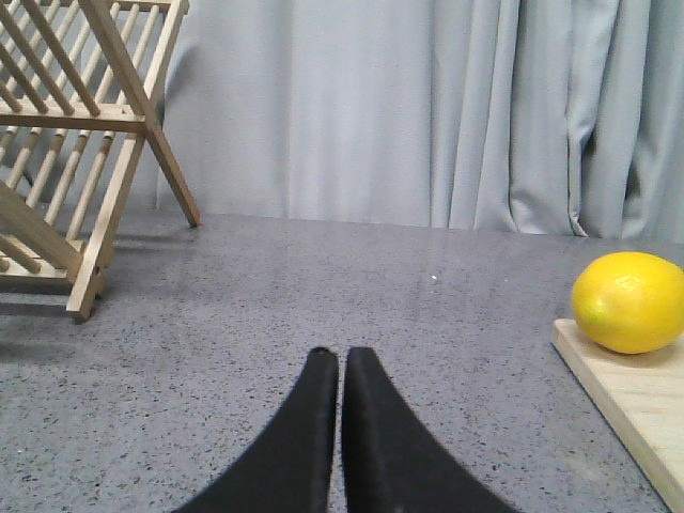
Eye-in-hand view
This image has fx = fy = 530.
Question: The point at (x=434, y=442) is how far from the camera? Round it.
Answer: Roughly 3 inches.

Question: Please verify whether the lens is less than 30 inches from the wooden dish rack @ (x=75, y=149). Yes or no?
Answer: Yes.

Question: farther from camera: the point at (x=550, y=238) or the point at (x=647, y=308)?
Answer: The point at (x=550, y=238).

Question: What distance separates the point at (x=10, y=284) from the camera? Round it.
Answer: Roughly 18 inches.

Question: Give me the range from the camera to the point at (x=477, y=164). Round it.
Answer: Roughly 27 inches.

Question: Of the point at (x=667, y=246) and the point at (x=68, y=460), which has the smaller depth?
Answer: The point at (x=68, y=460).

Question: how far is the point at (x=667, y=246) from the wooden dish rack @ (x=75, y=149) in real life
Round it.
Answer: Roughly 27 inches.

